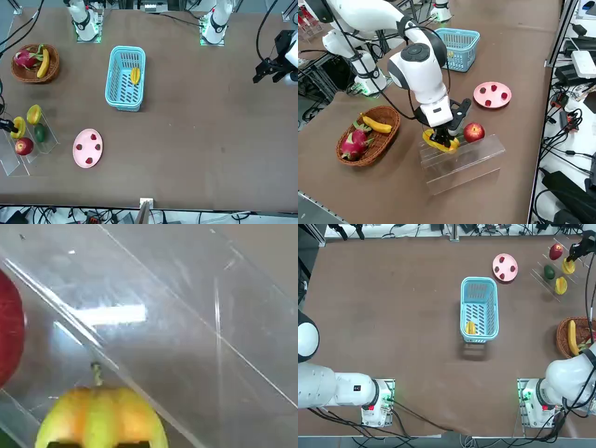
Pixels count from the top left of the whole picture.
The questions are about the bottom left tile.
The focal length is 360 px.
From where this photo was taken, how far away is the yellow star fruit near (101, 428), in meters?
0.138m.
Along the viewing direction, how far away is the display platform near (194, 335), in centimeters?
31.0cm.
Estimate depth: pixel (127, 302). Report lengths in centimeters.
30.6cm.
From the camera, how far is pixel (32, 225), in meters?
0.301m.
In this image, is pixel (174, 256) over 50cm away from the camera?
Nope.
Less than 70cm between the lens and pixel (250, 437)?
Yep.
